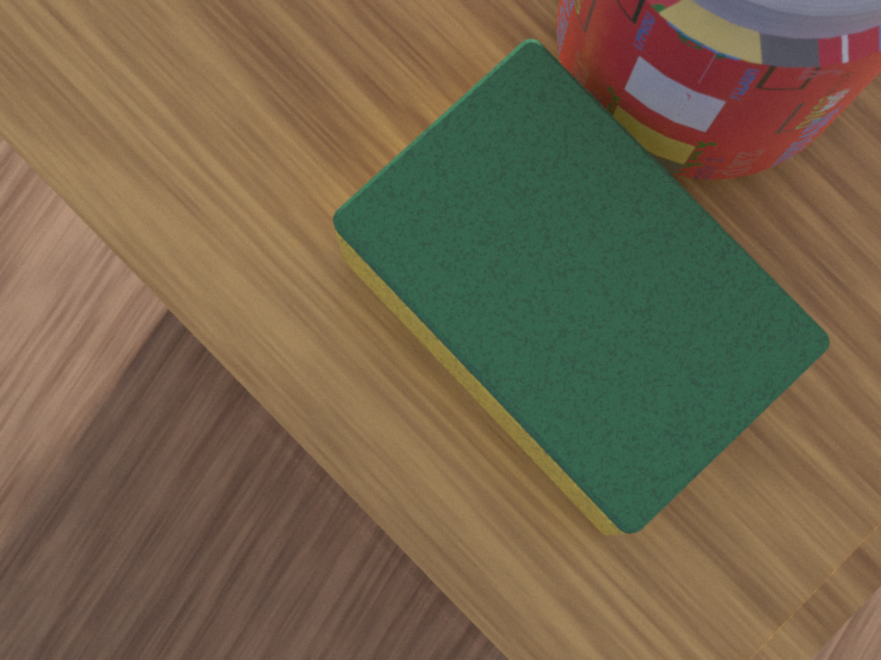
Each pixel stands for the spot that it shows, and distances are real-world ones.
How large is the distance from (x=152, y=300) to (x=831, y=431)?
62.8cm

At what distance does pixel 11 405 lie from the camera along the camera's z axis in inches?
35.27

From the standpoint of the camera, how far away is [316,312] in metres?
0.341

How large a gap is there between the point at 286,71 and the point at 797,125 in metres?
0.120

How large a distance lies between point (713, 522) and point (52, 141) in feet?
0.577

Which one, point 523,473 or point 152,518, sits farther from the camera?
point 152,518

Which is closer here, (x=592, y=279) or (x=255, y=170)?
(x=592, y=279)

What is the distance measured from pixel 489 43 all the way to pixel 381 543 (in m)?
0.572

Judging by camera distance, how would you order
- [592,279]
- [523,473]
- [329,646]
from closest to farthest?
[592,279]
[523,473]
[329,646]

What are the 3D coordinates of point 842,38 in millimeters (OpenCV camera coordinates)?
(70, -51, 259)

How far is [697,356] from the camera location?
0.301 metres

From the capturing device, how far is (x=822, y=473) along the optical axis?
33.7cm

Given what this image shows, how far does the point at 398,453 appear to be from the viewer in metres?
0.336

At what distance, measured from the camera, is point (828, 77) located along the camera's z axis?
0.886 feet

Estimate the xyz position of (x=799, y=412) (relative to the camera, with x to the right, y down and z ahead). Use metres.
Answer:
(0.082, 0.019, 0.339)

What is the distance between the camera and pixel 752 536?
33.4 cm

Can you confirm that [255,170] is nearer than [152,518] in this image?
Yes

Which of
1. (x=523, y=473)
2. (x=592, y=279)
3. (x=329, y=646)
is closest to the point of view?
(x=592, y=279)

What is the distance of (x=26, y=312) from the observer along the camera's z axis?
90.4cm

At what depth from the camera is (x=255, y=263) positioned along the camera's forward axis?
0.342 m

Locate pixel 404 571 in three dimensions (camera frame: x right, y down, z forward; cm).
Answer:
(-2.1, 14.4, 88.4)

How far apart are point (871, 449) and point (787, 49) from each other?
0.115m

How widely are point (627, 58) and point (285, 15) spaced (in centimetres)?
9.7
